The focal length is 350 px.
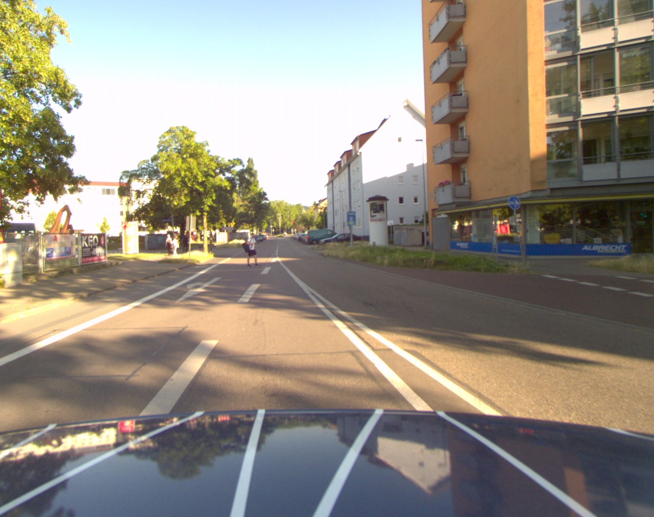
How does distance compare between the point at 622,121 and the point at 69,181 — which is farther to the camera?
the point at 622,121

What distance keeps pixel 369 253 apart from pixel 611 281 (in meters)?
10.6

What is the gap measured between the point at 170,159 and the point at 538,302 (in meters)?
21.7

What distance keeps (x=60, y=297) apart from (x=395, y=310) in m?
9.17

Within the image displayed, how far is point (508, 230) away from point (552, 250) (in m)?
8.10

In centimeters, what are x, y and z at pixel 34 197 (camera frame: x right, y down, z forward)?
(-1394, -286, 1408)

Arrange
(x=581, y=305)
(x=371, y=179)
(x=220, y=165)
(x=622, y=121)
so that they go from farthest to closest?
(x=371, y=179), (x=220, y=165), (x=622, y=121), (x=581, y=305)

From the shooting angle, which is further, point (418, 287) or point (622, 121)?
point (622, 121)

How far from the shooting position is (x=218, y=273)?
15539mm

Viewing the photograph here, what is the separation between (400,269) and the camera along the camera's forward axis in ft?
52.3

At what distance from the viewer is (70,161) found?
1206cm

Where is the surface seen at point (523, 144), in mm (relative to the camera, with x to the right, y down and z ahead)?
(8906, -5436, 18146)

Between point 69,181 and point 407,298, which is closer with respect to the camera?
point 407,298

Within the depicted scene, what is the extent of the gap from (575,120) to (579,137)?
2.43 ft

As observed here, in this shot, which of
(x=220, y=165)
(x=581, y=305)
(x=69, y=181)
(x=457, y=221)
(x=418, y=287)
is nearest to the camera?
(x=581, y=305)

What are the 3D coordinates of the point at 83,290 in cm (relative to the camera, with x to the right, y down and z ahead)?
(-797, 107, 1011)

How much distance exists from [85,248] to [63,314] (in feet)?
29.7

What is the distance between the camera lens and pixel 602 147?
58.3ft

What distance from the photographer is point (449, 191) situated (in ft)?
77.0

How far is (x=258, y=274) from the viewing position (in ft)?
47.3

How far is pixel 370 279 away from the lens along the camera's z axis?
43.2ft

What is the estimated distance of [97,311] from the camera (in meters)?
7.75

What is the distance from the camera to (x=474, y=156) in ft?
73.5
